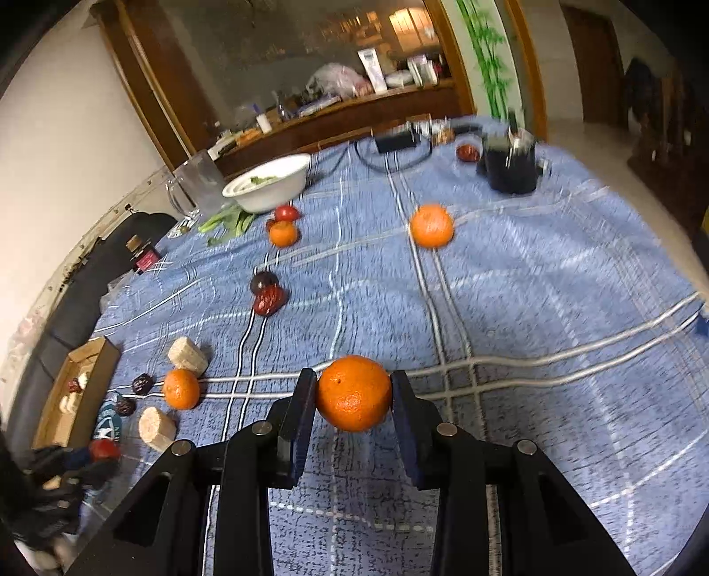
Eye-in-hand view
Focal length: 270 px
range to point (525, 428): 10 centimetres
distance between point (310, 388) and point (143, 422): 18 centimetres
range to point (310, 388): 10 centimetres
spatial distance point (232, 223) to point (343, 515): 45 centimetres
